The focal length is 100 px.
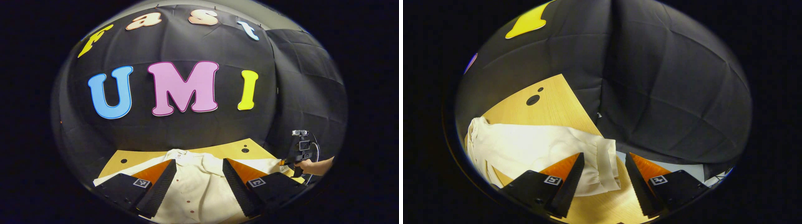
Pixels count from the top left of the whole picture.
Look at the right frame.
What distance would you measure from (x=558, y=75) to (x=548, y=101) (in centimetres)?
21.9

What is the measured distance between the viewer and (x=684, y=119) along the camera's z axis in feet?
1.238

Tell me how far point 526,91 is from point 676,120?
0.727m

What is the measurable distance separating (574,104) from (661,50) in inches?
15.91

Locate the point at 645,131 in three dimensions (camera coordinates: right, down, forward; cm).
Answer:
(27.2, 12.1, 58.3)

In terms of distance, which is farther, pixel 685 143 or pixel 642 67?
pixel 685 143

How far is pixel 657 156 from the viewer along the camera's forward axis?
671 millimetres

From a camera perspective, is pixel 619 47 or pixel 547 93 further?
pixel 619 47

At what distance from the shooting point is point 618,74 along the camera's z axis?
47.5cm

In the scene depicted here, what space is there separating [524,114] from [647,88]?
50.5 cm

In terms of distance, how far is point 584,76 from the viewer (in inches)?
20.22

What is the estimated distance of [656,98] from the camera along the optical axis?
415 millimetres

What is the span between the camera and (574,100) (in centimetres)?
27.6

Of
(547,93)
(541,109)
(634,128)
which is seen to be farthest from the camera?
(634,128)

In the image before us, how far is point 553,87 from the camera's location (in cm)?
32.8

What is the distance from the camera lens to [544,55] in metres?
0.292

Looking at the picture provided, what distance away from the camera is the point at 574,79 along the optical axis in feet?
1.620

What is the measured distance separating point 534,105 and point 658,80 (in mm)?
489

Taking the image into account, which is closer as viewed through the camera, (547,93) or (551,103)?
(551,103)

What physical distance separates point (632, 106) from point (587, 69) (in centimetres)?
34.3

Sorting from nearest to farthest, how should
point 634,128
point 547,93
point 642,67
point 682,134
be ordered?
point 547,93 → point 642,67 → point 682,134 → point 634,128

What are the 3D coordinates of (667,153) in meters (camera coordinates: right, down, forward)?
(0.481, 0.332, 0.571)

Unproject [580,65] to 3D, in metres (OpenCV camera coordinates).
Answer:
(-0.116, -0.287, 0.444)
